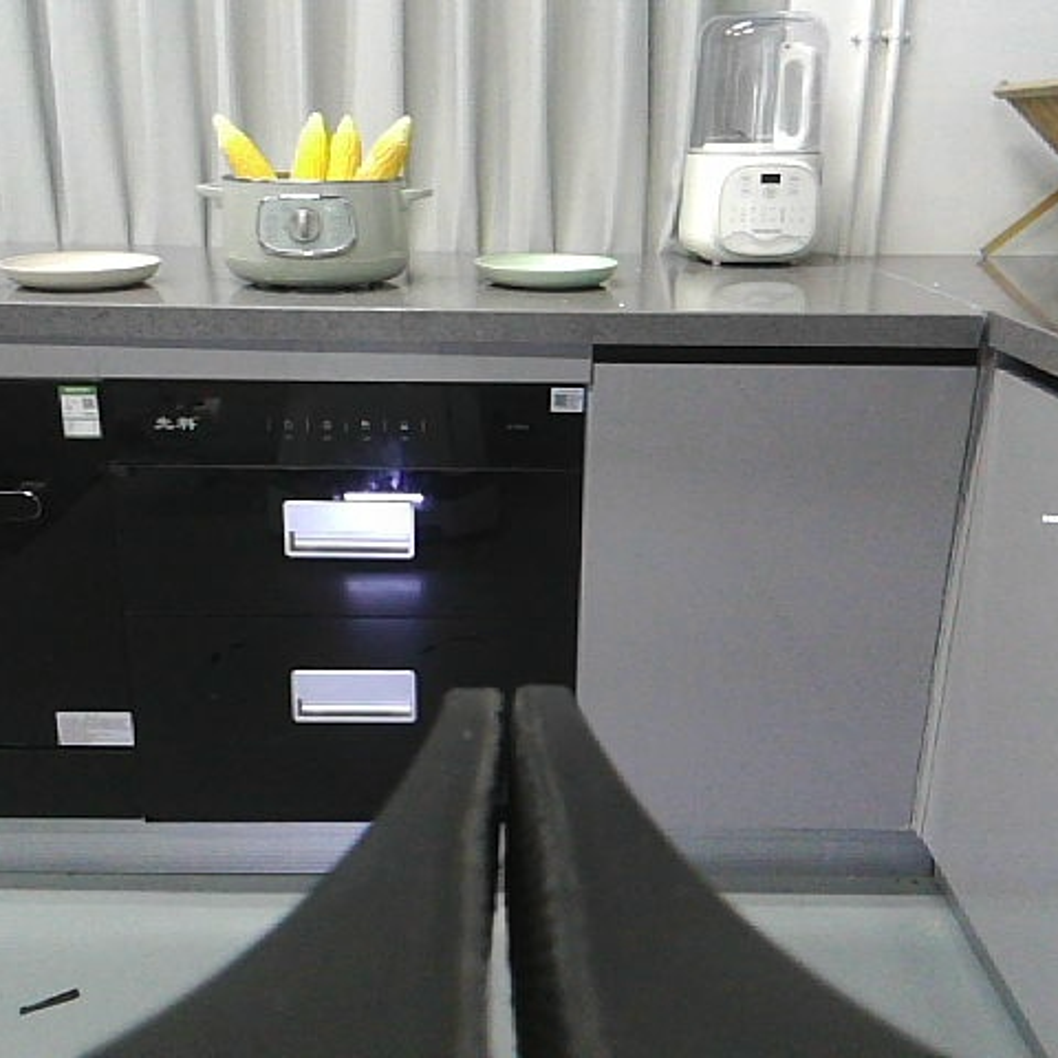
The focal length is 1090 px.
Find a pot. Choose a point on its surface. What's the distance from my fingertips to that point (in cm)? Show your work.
Where the fingertips would meet: at (514, 768), depth ≈ 12.0 cm
Pot: at (294, 232), depth ≈ 133.1 cm
Ahead = object depth - fingertip depth = 133.1 - 12.0 = 121.1 cm
Right of the fingertips ≈ -26.7 cm
Down from the fingertips ≈ -35.1 cm
Distance = √(ahead² + right² + down²) = √(121.1² + (-26.7)² + (-35.1)²) = 128.9 cm
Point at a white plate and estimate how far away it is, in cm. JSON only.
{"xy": [67, 270], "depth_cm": 134.0}
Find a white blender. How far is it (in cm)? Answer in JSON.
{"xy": [748, 208], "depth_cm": 164.3}
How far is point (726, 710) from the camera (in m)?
1.456
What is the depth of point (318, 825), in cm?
152.6
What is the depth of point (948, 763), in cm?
140.2
